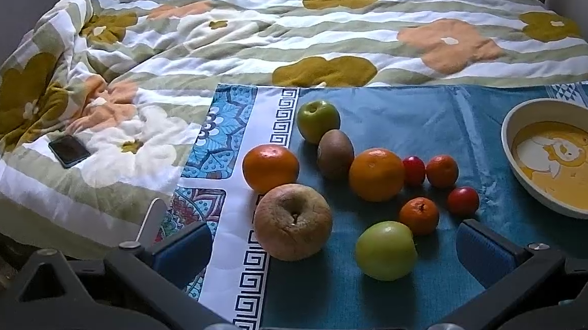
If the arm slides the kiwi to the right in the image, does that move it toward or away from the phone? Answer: Away from
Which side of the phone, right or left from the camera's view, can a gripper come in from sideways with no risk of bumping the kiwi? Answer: Left
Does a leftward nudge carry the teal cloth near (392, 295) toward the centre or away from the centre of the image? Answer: Toward the centre
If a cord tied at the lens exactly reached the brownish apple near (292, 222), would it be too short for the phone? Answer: Yes
